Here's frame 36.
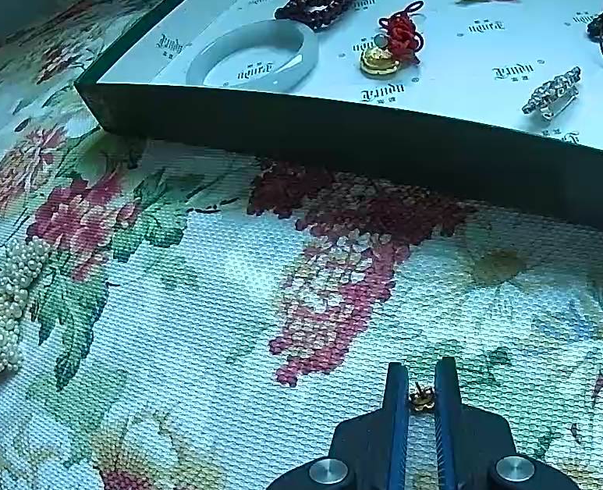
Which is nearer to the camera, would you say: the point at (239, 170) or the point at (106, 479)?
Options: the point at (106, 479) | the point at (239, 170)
the point at (106, 479)

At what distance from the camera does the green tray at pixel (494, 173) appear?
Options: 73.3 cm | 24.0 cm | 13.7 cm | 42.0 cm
13.7 cm

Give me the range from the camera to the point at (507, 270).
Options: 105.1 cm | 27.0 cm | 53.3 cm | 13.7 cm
13.7 cm

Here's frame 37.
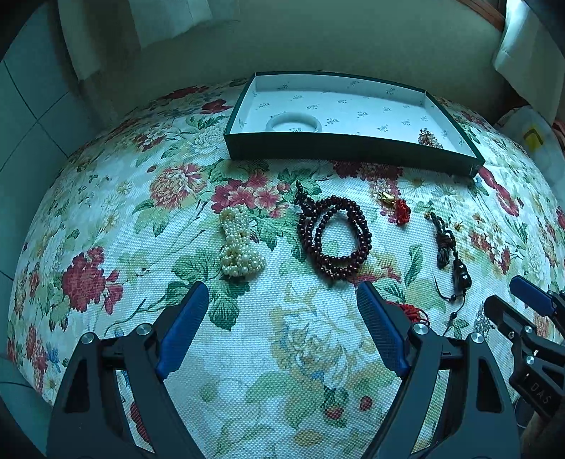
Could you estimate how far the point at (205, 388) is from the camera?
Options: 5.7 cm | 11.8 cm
11.8 cm

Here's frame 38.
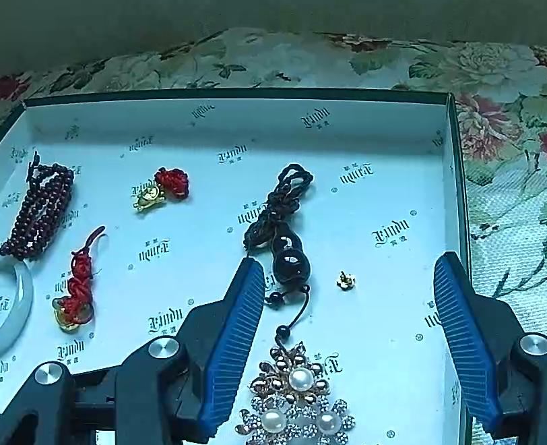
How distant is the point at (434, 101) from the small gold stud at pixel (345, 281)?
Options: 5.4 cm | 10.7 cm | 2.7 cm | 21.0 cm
10.7 cm

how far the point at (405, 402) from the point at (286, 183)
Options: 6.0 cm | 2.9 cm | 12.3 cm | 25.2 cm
12.3 cm

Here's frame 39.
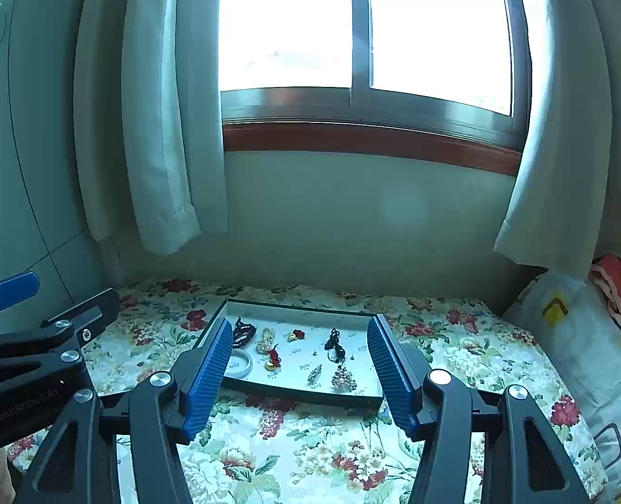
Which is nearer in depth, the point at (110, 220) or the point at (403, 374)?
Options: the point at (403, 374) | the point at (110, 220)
the point at (403, 374)

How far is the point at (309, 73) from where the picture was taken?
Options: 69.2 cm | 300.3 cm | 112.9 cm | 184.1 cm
69.2 cm

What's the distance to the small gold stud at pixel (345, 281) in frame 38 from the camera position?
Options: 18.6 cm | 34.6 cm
18.6 cm

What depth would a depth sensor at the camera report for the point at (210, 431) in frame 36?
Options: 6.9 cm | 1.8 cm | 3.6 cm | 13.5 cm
13.5 cm

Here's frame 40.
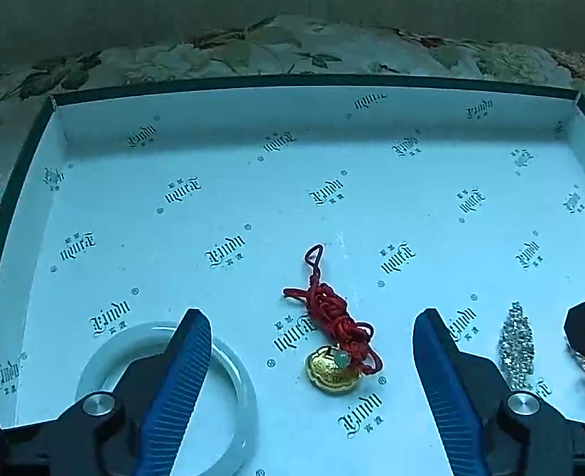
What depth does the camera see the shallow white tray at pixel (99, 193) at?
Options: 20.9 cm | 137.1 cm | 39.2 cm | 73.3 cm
20.9 cm

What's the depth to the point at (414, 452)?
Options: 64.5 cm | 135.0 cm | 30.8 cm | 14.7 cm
14.7 cm

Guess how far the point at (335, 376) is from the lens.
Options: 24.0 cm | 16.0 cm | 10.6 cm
16.0 cm

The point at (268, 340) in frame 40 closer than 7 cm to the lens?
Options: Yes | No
No

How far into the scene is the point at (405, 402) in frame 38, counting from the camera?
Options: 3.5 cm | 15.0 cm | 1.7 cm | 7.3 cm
15.0 cm

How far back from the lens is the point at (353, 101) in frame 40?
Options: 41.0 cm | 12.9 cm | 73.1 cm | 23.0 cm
23.0 cm

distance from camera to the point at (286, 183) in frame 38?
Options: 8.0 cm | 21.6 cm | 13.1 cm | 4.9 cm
21.6 cm

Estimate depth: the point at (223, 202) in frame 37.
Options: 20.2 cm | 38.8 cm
20.2 cm

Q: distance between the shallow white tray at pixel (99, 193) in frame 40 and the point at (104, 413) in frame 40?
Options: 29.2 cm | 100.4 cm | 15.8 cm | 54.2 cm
15.8 cm

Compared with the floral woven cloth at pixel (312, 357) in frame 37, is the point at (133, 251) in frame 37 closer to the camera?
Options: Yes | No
No

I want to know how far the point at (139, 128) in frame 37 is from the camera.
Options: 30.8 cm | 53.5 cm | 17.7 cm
30.8 cm

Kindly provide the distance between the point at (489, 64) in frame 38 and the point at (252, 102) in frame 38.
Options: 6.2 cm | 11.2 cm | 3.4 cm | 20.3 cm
20.3 cm

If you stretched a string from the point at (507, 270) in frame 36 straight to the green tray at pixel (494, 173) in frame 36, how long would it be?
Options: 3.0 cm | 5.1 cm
3.0 cm

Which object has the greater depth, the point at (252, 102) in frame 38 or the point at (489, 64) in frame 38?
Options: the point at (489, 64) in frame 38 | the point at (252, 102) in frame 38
the point at (489, 64) in frame 38

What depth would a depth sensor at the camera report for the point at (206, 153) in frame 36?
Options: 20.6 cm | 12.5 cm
20.6 cm

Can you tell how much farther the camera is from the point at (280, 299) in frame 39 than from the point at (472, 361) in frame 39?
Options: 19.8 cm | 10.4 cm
19.8 cm

